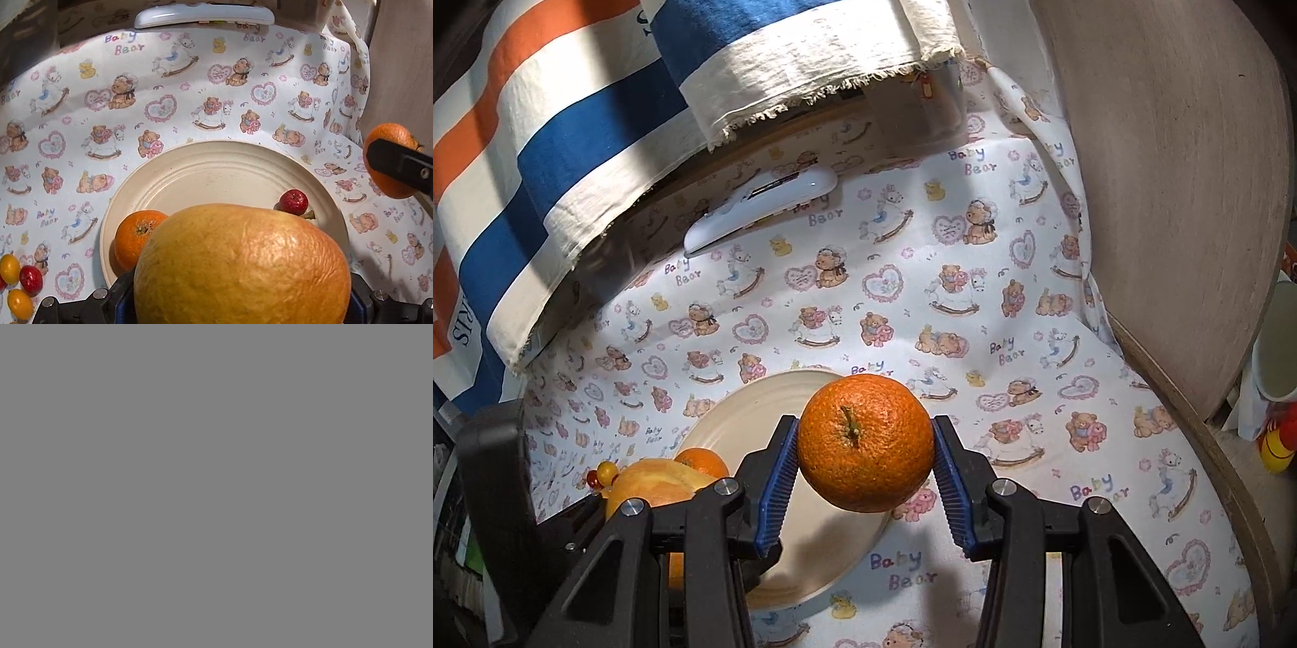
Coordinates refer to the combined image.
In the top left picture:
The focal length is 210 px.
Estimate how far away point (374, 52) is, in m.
0.231
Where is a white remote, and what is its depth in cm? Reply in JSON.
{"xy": [204, 15], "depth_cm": 13.8}
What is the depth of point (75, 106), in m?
0.143
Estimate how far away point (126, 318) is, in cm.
6.7
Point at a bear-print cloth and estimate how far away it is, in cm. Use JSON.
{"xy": [137, 102], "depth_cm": 18.1}
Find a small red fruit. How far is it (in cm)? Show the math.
Position in the image: (294, 202)
Edges: (280, 196), (308, 206)
Span in the image = sqrt((308 - 280)^2 + (206 - 196)^2) = 30 px
Actual span: about 2.6 cm
Distance from the camera = focal length * actual span / span in the image = 210 * 2.6 / 30 = 18.2 cm
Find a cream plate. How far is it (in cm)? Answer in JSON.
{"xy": [220, 170], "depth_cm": 21.0}
